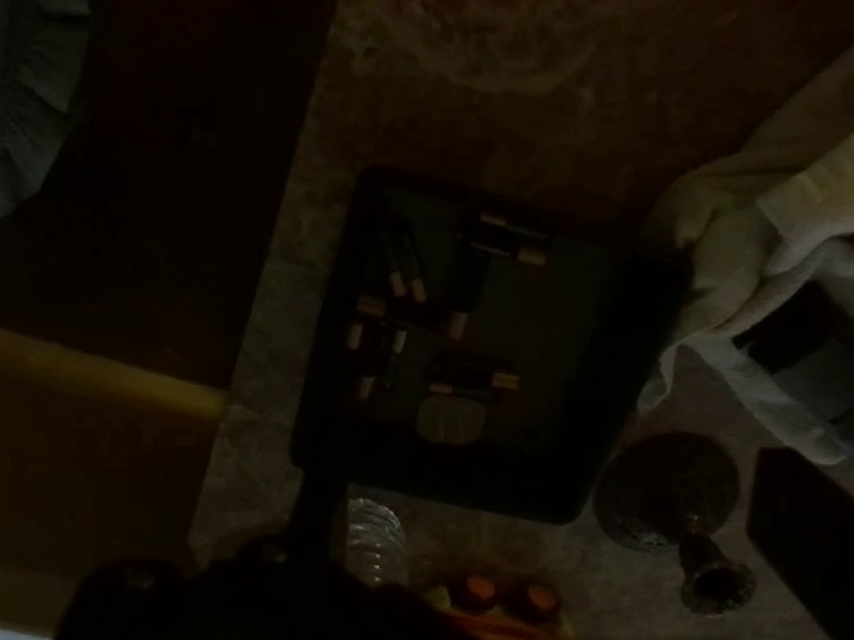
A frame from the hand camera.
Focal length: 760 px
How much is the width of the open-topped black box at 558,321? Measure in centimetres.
17.6cm
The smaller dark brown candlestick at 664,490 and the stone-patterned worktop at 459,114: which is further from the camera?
The smaller dark brown candlestick
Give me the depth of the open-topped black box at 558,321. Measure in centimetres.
43.3cm
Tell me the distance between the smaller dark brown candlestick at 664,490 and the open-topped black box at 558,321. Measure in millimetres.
137mm
